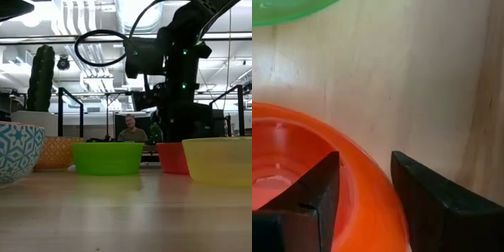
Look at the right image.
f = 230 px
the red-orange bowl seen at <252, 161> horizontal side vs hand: left
